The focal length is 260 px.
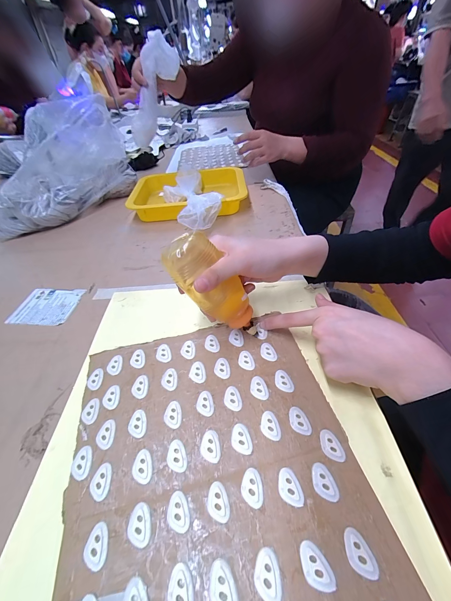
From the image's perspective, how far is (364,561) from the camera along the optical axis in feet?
0.57

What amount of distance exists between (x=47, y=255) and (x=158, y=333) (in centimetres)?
30.9

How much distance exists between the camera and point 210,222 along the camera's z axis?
0.49 m

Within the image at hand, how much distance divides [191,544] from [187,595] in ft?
0.08

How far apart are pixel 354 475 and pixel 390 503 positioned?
28 mm

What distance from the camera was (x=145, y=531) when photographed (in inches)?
7.57

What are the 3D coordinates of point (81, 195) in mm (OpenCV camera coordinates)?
(-325, -236, 585)

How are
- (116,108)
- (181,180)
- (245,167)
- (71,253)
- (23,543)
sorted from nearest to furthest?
(23,543) < (71,253) < (181,180) < (245,167) < (116,108)

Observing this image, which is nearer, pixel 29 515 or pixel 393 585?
pixel 393 585

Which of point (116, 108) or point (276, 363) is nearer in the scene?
point (276, 363)

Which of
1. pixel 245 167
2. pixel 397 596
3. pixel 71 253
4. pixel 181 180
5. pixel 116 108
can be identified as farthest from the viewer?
pixel 116 108

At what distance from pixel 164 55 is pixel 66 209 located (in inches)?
16.26

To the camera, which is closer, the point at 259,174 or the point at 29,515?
the point at 29,515

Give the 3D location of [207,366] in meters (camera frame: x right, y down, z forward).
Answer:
(-0.020, 0.073, 0.290)

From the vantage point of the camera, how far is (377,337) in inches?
8.91

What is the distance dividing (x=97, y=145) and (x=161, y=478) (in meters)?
0.66

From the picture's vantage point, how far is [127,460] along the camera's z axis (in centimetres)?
22.8

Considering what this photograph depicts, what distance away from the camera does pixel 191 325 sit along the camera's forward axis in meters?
0.34

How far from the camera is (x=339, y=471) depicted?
0.21 m

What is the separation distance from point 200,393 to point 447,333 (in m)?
1.35

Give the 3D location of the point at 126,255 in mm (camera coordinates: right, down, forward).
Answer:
(-175, -79, 458)

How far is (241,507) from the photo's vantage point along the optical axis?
20.0 cm

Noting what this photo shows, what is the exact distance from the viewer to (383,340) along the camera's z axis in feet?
0.73
